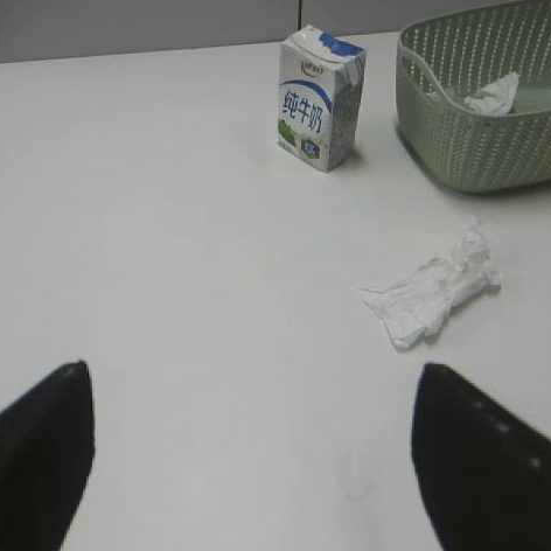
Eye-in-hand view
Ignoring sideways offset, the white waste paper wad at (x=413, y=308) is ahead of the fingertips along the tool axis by 0.25 m.
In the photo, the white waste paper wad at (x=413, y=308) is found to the right of the gripper.
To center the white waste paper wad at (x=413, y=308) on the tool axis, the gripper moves 0.11 m right and 0.10 m down.
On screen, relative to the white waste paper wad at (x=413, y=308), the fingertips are lower.
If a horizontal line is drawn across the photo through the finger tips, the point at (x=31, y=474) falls below it.
